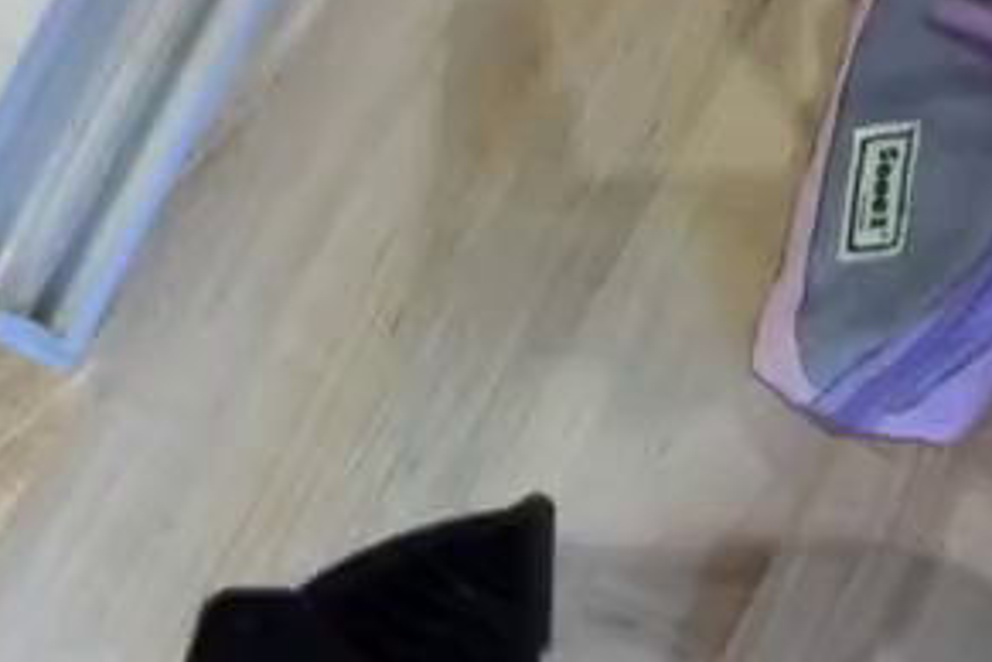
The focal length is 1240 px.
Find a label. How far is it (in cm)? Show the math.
Pixel: (884, 141)
Edges: (872, 257), (887, 124)
Apparent size = √((887 - 872)² + (257 - 124)²) = 134 px
Actual size ≈ 3.9 cm
Distance = focal length × actual size / apparent size = 1240 × 3.9 / 134 = 36.1 cm
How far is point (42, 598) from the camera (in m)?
0.411
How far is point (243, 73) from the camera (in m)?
0.436
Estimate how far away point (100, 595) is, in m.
0.410
